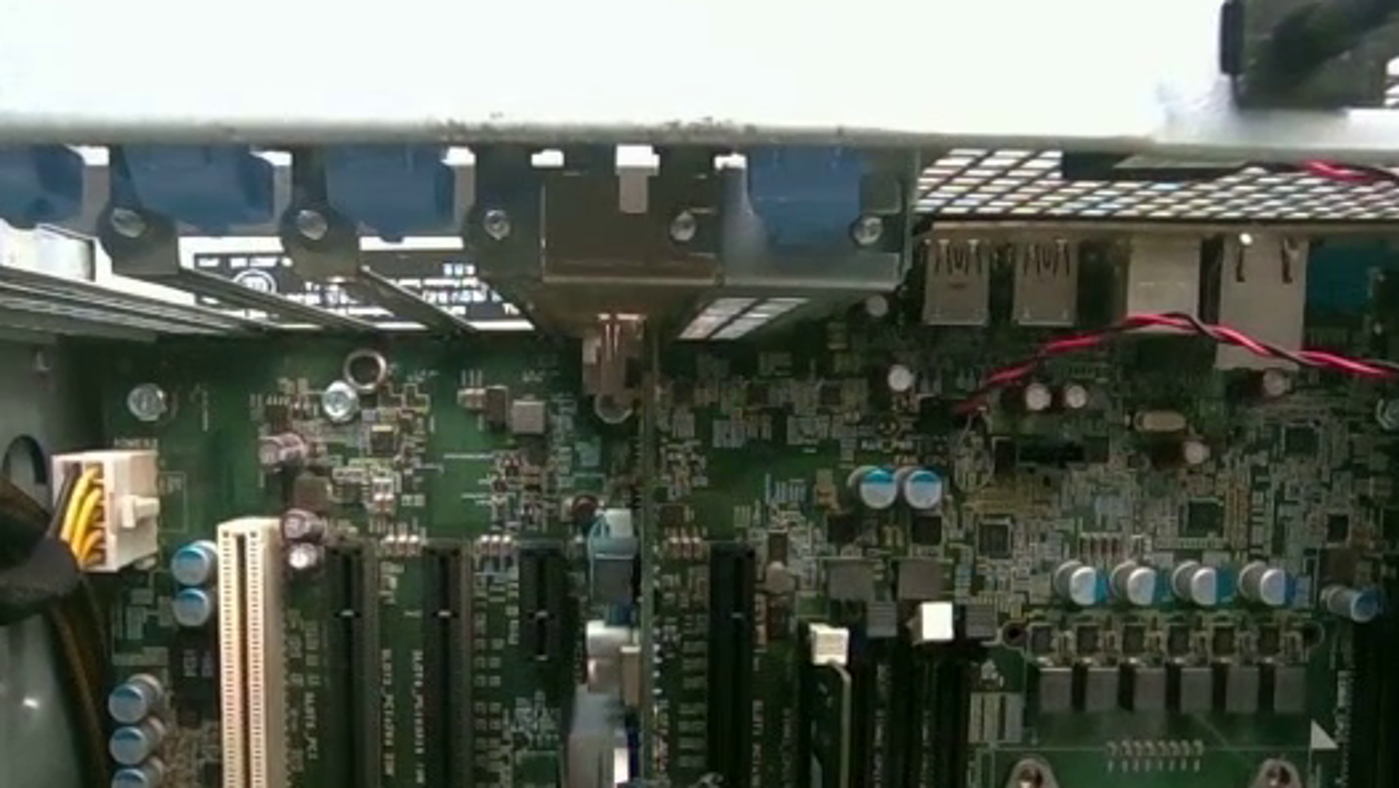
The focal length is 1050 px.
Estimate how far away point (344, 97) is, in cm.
7.5
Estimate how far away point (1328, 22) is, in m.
0.072
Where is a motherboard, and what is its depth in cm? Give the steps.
Position in the image: (988, 608)
Edge pixels: (116, 596), (1363, 646)
Size in pixels = sqrt((1363 - 116)**2 + (646 - 596)**2) = 1248 px
Actual size ~ 27.6 cm
Distance = focal length * actual size / size in pixels = 1050 * 27.6 / 1248 = 23.2 cm
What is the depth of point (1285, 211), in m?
0.179
